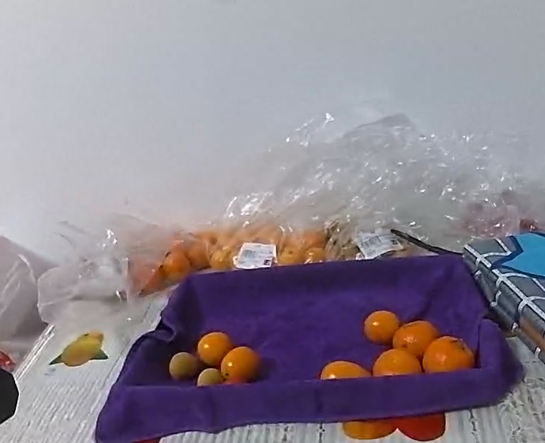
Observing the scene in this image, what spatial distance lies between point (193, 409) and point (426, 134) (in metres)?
0.463

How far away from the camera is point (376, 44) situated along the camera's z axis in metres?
0.594

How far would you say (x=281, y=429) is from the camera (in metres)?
0.349

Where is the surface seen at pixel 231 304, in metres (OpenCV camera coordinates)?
(-0.048, 0.094, 0.536)

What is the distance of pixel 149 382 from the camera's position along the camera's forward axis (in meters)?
0.409

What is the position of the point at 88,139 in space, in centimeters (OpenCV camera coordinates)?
(-30.2, -14.6, 71.5)

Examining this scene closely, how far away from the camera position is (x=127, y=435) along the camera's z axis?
1.212ft

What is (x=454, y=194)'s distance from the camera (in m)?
0.589

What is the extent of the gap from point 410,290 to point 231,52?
410mm

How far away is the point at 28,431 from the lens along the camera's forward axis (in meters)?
0.413

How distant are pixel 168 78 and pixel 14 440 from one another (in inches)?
19.90

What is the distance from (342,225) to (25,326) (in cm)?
54.3

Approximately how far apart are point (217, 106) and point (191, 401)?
17.05 inches

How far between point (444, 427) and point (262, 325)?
0.234 meters

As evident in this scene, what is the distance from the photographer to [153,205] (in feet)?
2.411

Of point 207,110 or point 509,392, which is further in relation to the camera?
point 207,110

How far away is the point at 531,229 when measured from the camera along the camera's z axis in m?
0.516

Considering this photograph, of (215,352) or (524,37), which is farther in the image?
(524,37)

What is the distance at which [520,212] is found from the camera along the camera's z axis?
1.776 feet

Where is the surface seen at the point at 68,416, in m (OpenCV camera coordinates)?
(-0.223, 0.181, 0.423)

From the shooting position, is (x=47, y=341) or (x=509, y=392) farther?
(x=47, y=341)

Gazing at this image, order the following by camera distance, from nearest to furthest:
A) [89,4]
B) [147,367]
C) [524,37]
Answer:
[147,367], [524,37], [89,4]

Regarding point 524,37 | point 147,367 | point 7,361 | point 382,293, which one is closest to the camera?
point 147,367
